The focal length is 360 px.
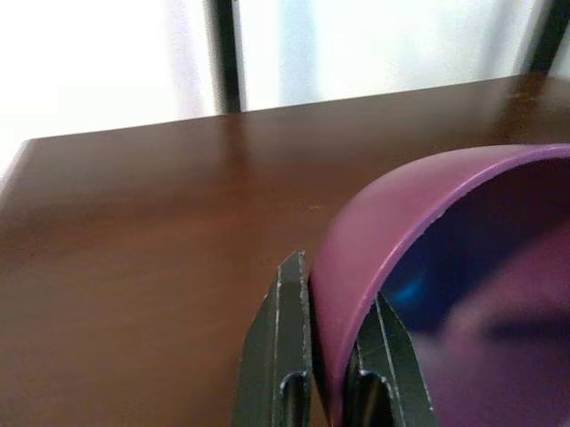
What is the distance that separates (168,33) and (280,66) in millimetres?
174

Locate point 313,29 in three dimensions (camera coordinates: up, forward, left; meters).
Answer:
(0.290, 0.575, -0.039)

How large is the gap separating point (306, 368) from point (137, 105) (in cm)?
55.6

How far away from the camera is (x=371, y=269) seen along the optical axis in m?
0.061

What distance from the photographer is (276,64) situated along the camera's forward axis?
0.579 m

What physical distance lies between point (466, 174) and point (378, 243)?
18 millimetres

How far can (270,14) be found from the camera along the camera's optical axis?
539 mm

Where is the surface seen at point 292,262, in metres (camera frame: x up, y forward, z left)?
(-0.012, 0.085, -0.001)

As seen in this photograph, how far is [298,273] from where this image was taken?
0.081m

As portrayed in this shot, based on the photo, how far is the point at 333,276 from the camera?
7.0cm

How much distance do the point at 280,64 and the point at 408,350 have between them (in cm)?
58.1

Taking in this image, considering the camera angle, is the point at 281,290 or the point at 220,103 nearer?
the point at 281,290

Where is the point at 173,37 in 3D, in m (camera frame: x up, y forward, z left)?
(0.247, 0.512, 0.164)

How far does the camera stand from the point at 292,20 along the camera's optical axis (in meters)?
0.557

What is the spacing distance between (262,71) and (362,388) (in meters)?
0.577

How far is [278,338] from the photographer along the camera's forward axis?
0.065 meters

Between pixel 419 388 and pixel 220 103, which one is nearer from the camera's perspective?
pixel 419 388

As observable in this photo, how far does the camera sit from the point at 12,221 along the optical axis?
316 millimetres

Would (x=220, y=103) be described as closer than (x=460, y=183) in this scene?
No

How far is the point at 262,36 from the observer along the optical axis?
21.68 inches

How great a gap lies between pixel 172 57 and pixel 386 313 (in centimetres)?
54.9
